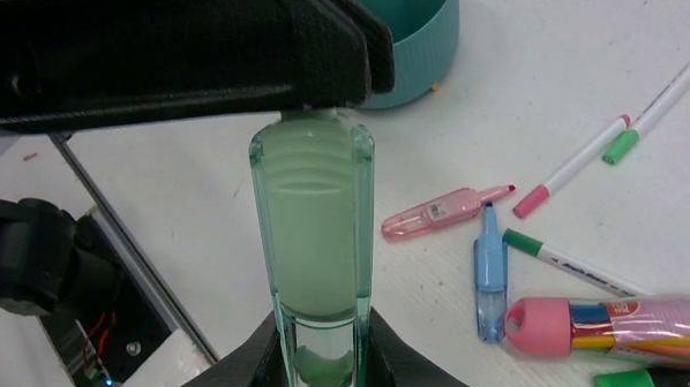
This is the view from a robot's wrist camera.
Q1. Under 10 centimetres from my fingertips to the pink tube at (x=553, y=325)? (Y/N)
A1. N

Q2. how far in front of the tool tip is the teal cup at (x=412, y=37), along the approach
Round it.
A2. 28 centimetres

Q3. I need to center on the teal cup at (x=412, y=37). Shift left or right?
A3. Right

